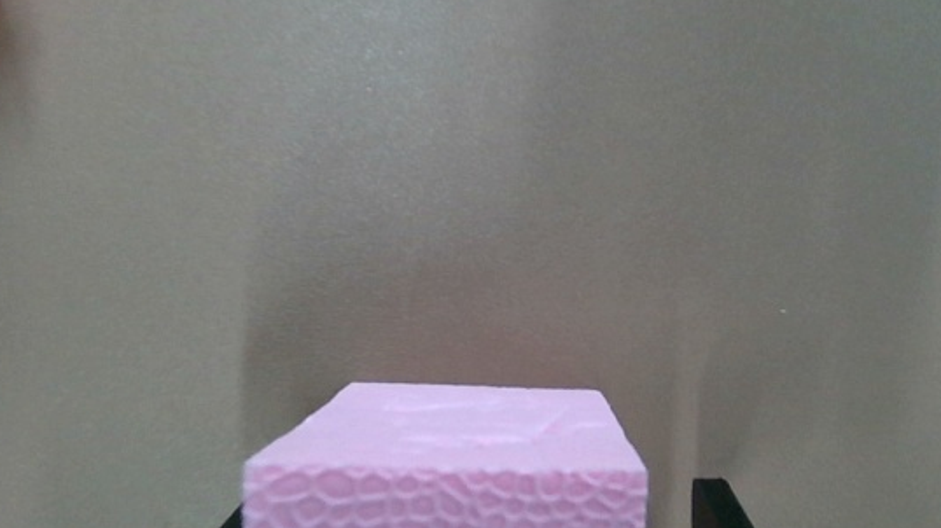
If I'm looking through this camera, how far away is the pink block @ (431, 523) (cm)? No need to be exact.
10 centimeters

